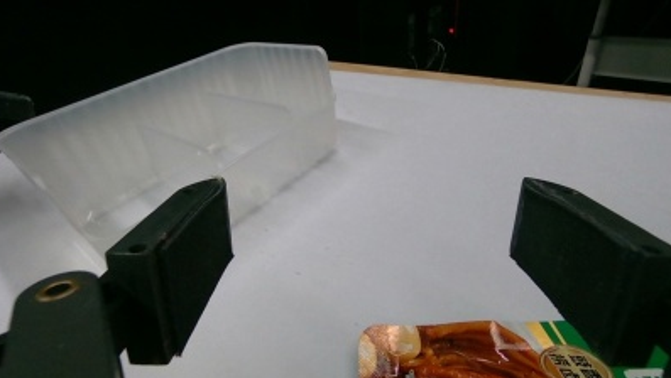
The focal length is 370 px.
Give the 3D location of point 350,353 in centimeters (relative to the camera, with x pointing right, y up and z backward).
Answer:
(0.8, -8.3, -18.5)

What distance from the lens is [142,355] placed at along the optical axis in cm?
7.0

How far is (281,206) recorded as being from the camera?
29.1 centimetres

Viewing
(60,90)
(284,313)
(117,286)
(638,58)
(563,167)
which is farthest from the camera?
(638,58)

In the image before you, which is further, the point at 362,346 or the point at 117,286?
the point at 362,346

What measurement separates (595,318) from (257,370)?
15.8 centimetres

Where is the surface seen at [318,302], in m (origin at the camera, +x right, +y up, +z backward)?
(-0.010, -0.066, -0.213)

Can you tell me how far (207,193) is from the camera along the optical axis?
0.09 metres

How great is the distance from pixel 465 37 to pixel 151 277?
201.3 centimetres

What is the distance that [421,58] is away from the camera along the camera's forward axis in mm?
1872

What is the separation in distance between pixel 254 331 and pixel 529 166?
0.24 m

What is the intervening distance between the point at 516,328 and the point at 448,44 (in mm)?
1954

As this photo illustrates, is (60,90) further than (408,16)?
No

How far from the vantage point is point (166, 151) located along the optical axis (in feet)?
1.02

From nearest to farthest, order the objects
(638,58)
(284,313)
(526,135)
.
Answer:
(284,313) < (526,135) < (638,58)

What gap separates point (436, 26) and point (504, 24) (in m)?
0.41

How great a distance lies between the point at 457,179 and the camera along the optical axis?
0.29 m

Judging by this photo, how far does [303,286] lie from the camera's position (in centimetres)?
22.4

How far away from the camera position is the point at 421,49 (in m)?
1.86

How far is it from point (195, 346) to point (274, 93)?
10.05 inches

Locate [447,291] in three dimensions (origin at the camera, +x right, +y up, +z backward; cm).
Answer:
(6.3, -5.8, -20.8)

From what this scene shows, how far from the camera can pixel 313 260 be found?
0.24 meters

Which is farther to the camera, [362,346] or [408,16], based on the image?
[408,16]
